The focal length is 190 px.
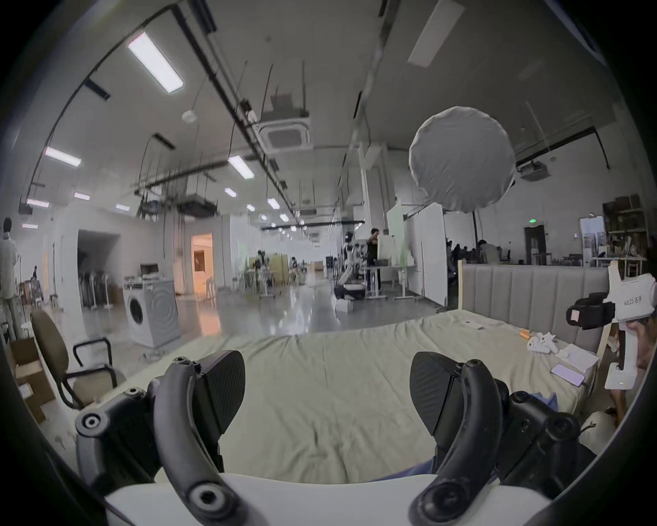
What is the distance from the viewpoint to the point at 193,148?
485.6 centimetres

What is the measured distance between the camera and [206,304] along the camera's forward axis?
15.132ft

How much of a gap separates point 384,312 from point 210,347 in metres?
2.778

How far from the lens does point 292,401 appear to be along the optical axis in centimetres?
54.3

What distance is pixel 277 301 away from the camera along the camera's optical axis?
15.870 feet

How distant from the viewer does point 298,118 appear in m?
2.664

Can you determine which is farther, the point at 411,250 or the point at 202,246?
the point at 202,246

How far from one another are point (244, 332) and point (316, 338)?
6.608ft

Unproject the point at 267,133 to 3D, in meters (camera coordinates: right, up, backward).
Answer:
(-1.100, 2.350, -2.895)

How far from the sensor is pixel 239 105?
3.705m

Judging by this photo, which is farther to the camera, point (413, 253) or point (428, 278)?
point (413, 253)

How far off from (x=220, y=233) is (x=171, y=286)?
5.197 meters

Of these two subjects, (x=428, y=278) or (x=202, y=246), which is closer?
(x=428, y=278)

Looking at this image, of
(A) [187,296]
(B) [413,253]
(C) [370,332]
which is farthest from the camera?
(A) [187,296]

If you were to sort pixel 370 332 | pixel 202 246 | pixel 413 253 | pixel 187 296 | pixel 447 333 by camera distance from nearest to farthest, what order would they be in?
pixel 447 333 → pixel 370 332 → pixel 413 253 → pixel 187 296 → pixel 202 246

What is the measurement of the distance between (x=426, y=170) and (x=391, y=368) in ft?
4.499

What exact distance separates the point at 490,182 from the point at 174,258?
8.503 metres

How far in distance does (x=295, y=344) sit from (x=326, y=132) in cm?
651.8

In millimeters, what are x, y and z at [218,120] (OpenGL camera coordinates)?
(-3166, 4120, -4019)

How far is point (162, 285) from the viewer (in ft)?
6.338

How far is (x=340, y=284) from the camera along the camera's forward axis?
175.71 inches

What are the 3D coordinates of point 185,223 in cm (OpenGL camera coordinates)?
(-575.8, 163.5, -634.5)

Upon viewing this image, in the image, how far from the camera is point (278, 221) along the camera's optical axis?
7791 mm
